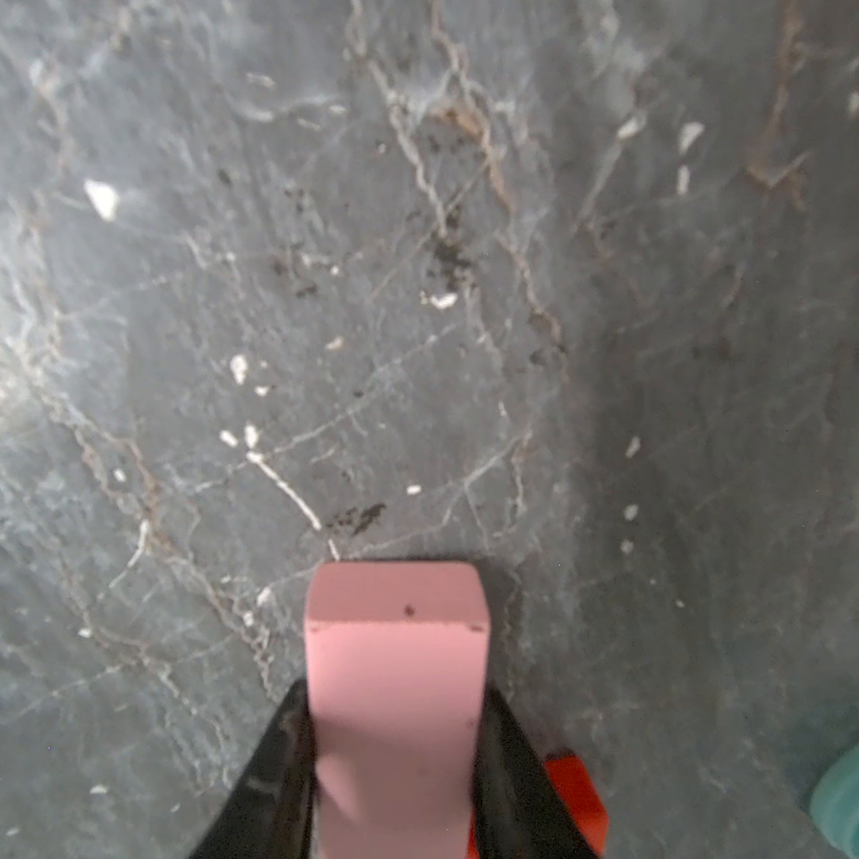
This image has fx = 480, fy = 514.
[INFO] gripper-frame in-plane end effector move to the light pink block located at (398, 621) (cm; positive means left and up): [0.1, 2.8]
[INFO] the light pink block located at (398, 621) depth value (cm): 7.6
